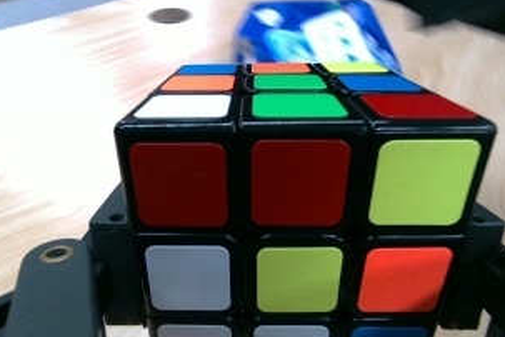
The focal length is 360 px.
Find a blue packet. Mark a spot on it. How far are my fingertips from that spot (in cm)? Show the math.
Where the fingertips would meet: pixel (271, 184), depth: about 11.2 cm
Blue packet: pixel (309, 30), depth: about 28.0 cm
Ahead = object depth - fingertip depth = 28.0 - 11.2 = 16.8 cm
Right of the fingertips: about 4.4 cm
Down from the fingertips: about -11.6 cm
Straight-line distance = sqrt(ahead^2 + right^2 + down^2) = sqrt(16.8^2 + 4.4^2 + (-11.6)^2) = 20.9 cm
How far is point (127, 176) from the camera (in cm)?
6.3
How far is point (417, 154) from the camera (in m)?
0.06
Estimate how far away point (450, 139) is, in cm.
5.8
